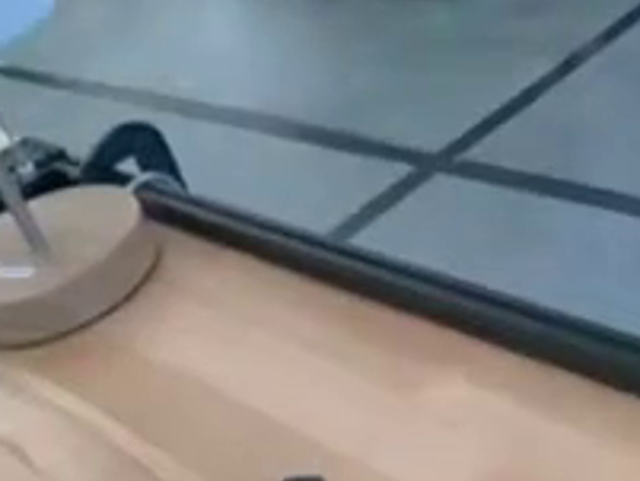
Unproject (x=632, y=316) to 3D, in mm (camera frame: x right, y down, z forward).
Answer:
(587, 141, 1889)

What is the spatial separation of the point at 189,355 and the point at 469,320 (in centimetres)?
16.7

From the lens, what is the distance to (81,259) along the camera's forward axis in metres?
0.672

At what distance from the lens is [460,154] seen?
8.539 feet

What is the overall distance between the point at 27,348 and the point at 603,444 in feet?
1.219

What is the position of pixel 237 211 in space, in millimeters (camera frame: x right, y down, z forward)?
(-53, -18, 715)

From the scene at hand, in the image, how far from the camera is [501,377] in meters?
0.514

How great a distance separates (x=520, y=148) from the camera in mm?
2545

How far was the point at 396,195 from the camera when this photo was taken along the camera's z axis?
2506mm

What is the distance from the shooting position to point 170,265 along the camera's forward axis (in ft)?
2.297

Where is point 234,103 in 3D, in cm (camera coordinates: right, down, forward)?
(-24.0, -39.6, 318.9)

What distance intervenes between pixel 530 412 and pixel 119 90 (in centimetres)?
310.6

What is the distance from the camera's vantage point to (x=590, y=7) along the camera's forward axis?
314.7cm

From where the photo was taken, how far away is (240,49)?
3.534 m

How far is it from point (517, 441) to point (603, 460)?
1.73 inches

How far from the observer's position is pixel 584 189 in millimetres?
2316

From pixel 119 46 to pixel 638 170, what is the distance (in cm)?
210.2

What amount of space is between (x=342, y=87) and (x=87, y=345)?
250.4cm
